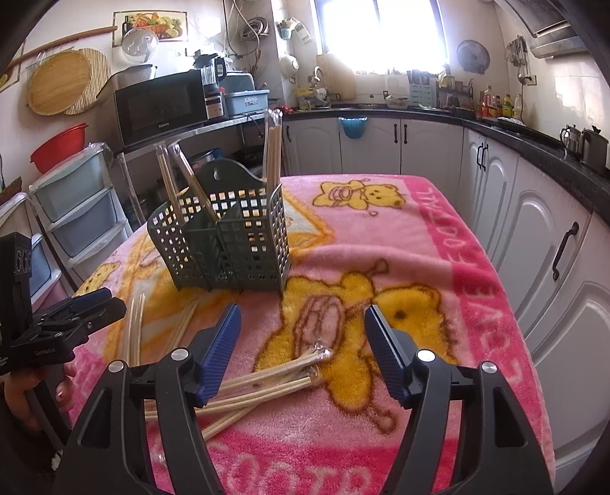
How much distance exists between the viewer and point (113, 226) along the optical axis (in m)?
0.710

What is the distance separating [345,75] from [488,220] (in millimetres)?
1642

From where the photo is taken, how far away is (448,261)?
27.5 cm

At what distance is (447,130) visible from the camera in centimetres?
107.1

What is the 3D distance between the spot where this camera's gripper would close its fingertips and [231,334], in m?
0.045

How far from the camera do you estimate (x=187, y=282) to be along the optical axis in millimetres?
314

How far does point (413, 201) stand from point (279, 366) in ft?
1.392

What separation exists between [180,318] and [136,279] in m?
0.174

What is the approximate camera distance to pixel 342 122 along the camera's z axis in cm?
127.4

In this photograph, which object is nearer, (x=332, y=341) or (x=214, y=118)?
(x=332, y=341)

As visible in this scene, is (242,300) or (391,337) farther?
(242,300)

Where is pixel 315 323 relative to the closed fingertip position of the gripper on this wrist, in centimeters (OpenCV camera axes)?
(1.3, 4.3, 11.9)

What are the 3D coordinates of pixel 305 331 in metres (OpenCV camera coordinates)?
(0.003, 0.086, 0.241)

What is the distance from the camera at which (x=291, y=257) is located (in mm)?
344

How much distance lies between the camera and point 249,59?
1411 mm

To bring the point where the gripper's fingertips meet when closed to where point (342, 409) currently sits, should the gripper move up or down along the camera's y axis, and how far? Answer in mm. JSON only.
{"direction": "down", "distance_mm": 98}

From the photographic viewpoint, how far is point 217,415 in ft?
0.529

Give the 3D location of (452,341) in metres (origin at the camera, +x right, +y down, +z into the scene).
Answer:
(0.157, 0.096, 0.195)

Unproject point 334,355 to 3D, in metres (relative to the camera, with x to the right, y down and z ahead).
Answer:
(0.031, 0.102, 0.212)

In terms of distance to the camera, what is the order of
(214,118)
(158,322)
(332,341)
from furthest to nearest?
(214,118)
(158,322)
(332,341)

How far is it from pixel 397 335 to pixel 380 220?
0.351m

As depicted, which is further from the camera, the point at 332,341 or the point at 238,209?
the point at 238,209

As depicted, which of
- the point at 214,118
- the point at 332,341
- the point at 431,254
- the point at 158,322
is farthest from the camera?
the point at 214,118

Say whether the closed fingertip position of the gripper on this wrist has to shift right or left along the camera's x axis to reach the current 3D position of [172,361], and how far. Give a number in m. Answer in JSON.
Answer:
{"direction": "left", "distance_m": 0.049}

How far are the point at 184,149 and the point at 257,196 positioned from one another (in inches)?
51.56

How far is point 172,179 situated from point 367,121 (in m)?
1.344

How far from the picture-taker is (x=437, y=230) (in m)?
0.367
